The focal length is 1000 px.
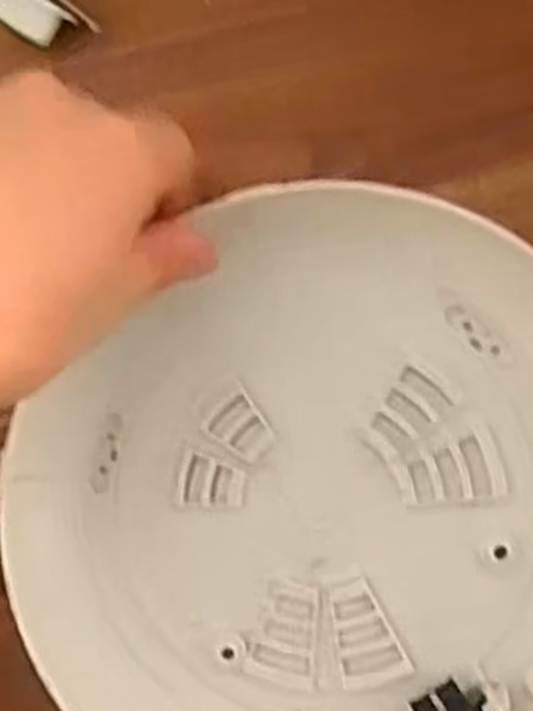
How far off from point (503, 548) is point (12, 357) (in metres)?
0.171

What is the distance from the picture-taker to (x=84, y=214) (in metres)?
0.250

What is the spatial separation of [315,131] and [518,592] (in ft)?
0.566

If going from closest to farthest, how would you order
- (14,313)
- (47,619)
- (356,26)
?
(14,313)
(47,619)
(356,26)

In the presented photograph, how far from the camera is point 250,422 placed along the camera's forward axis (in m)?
0.342

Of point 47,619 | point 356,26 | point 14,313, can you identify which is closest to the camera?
point 14,313

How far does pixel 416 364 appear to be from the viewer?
1.102 ft

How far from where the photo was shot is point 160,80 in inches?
14.47

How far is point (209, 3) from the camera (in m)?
0.370

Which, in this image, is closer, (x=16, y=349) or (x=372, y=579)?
(x=16, y=349)

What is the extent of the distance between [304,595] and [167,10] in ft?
0.706

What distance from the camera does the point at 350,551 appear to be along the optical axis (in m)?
0.334

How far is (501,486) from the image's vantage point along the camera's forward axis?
0.329 metres

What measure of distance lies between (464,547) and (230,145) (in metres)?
0.161

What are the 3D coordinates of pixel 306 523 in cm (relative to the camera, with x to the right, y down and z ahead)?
(1.3, 5.7, 33.8)

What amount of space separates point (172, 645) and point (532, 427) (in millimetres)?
141

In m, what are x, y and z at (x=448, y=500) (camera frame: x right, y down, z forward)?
(0.059, 0.047, 0.330)

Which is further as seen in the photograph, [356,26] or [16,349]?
[356,26]

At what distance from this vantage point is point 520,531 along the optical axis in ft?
1.075

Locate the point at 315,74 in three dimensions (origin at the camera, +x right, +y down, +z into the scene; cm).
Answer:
(1.7, -10.0, 36.4)

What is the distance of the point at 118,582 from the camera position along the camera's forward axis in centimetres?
34.0

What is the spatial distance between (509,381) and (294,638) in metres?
0.111

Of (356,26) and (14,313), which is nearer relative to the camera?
(14,313)
